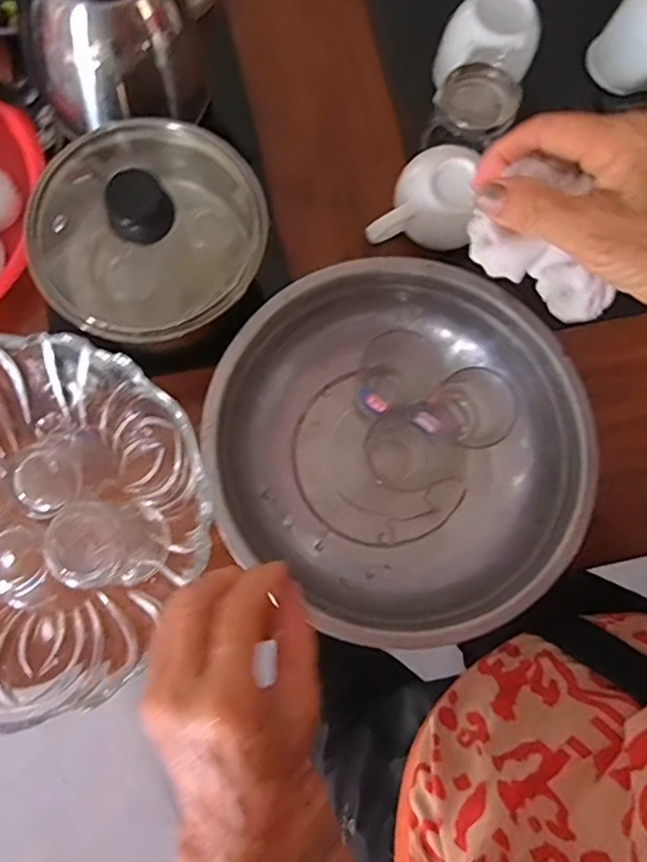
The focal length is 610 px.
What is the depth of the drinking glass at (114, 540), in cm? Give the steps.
Edge pixels: (43, 545), (170, 545)
Physical size ≈ 7.8 cm
Size in the image = 170 - 43 = 127 px
Distance = focal length * physical size / size in the image = 610 * 7.8 / 127 = 37.5 cm
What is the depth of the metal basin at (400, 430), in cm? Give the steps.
Edge pixels: (201, 453), (599, 453)
Physical size ≈ 29.1 cm
Size in the image = 599 - 201 = 398 px
Distance = focal length * physical size / size in the image = 610 * 29.1 / 398 = 44.6 cm
